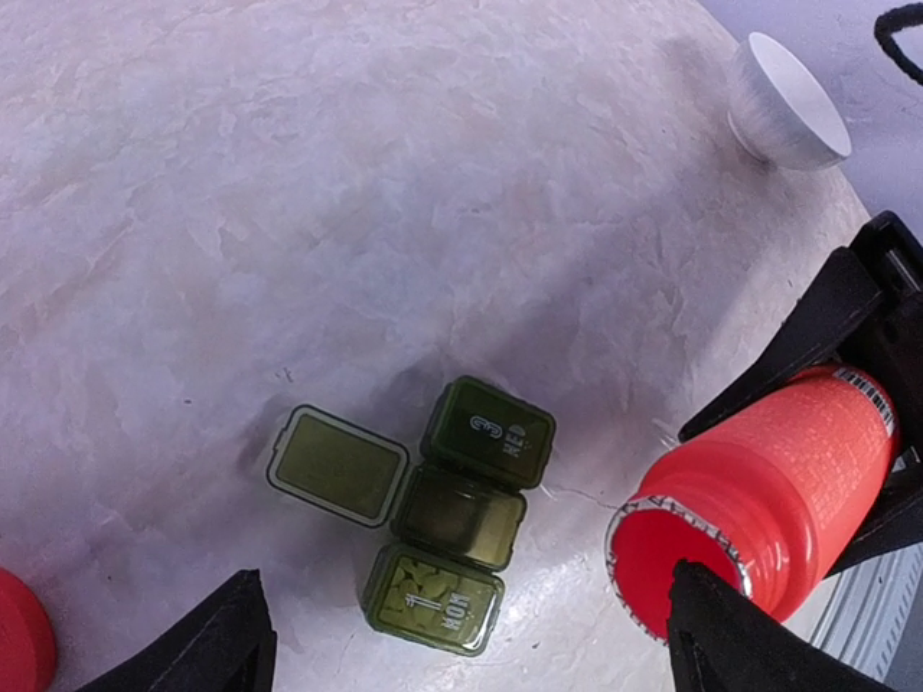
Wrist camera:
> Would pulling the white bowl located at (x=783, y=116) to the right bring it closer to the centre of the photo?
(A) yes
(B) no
(B) no
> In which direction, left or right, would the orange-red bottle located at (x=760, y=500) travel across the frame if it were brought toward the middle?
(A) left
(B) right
(A) left
